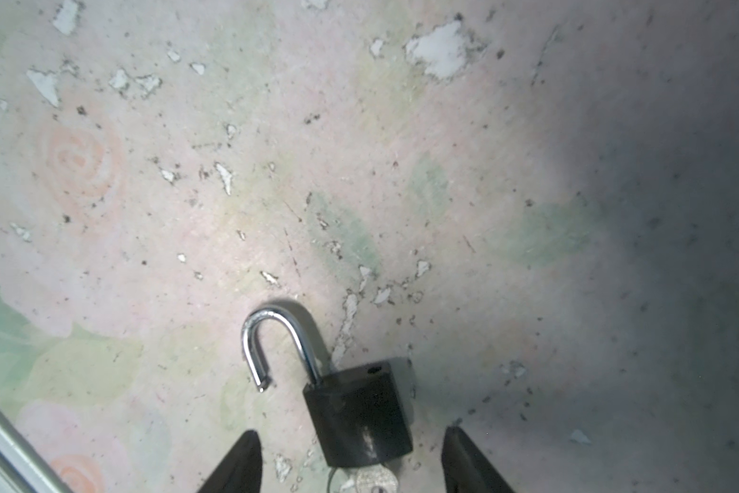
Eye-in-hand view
- Trimming the image upward from its lower edge, which of the shackle at (x=276, y=345) or the key at (x=374, y=485) is the first to be trimmed off?
A. the shackle
B. the key
- B
- In pixel coordinates where y counts downward from the top row, which of the key at (x=374, y=485) or the shackle at (x=276, y=345) has the smaller y value?
A. the key
B. the shackle
- B
